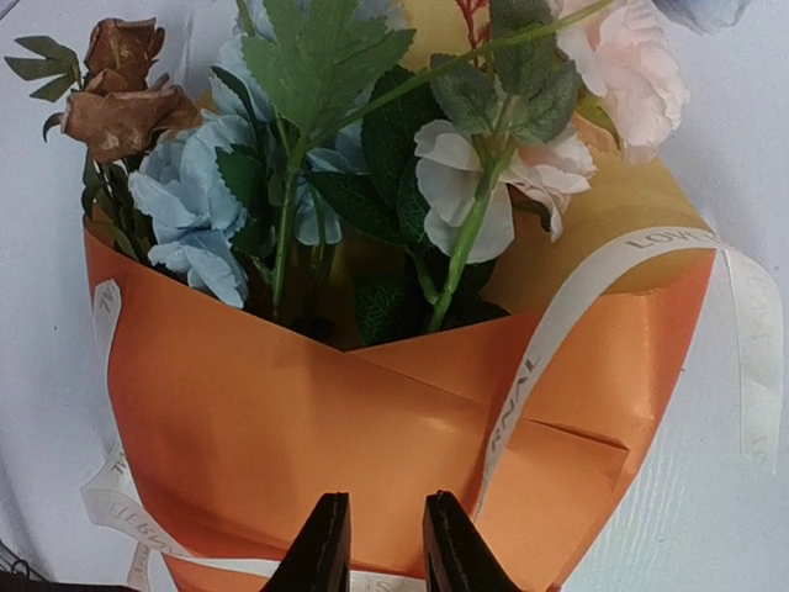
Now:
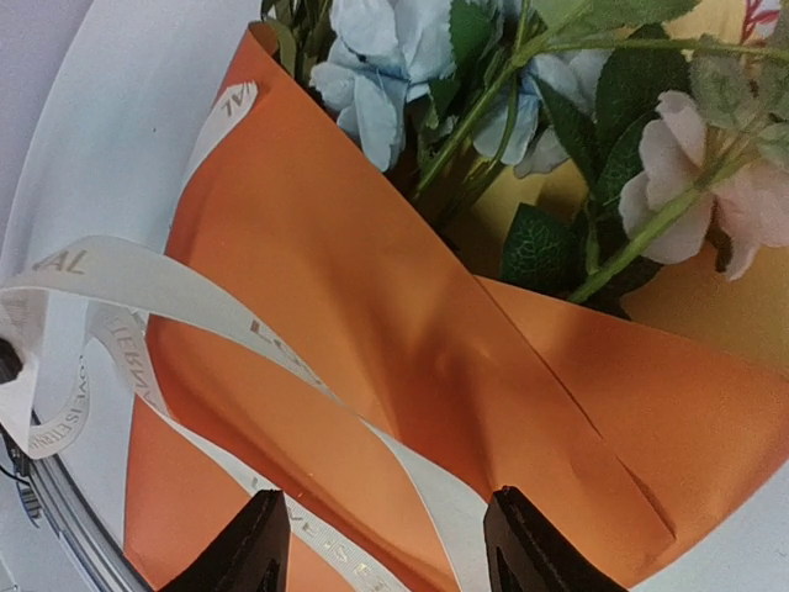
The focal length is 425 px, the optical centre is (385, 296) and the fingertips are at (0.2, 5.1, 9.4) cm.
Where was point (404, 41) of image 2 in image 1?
[200, 208]
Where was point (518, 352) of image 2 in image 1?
[411, 389]
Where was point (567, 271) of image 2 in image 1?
[420, 305]
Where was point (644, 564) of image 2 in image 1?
[612, 480]
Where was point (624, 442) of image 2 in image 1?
[531, 407]
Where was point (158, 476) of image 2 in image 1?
out of view
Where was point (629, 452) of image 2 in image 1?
[539, 412]
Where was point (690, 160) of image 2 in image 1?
[468, 170]
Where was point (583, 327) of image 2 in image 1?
[449, 346]
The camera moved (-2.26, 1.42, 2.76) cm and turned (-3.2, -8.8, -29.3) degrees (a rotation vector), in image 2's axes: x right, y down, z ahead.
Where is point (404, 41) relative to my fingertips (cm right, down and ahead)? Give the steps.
Match in image 1: (200, 208)
Lens distortion: too large to triangulate
Depth by eye ≈ 10.6 cm
Right of the camera ≈ 0.6 cm
Down from the camera ≈ -7.3 cm
From the fingertips = (right, down, depth) − fingertips = (0.6, -7.3, 10.6) − (0.2, 5.1, 9.4) = (0.4, -12.4, 1.2) cm
Between the fingers? no
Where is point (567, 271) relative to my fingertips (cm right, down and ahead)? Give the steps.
Match in image 1: (420, 305)
Lens distortion: too large to triangulate
Depth by eye ≈ 12.4 cm
Right of the camera ≈ 5.7 cm
Down from the camera ≈ -0.8 cm
From the fingertips = (right, down, depth) − fingertips = (5.7, -0.8, 12.4) − (0.2, 5.1, 9.4) = (5.5, -5.9, 3.0) cm
Between the fingers? no
